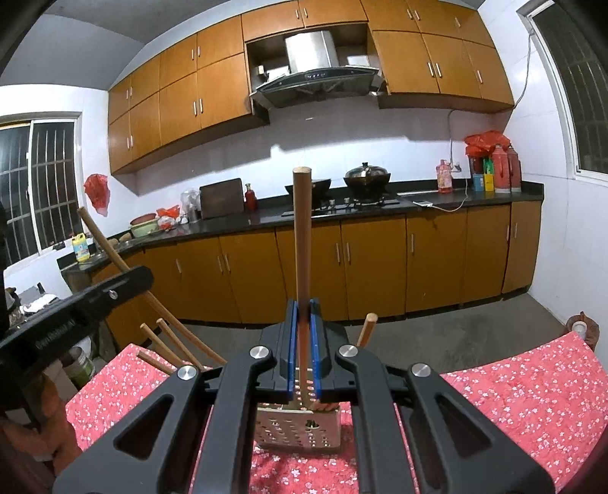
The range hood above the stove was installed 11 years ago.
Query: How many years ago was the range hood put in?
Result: The range hood was put in 11 years ago.
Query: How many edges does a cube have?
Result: Twelve edges
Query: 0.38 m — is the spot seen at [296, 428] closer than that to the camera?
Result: Yes.
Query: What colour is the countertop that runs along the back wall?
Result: The countertop is black.
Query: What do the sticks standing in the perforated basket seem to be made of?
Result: The sticks seem to be made of wood.
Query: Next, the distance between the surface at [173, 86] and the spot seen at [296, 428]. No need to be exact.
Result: 2.1 m.
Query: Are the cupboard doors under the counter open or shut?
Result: They are shut.
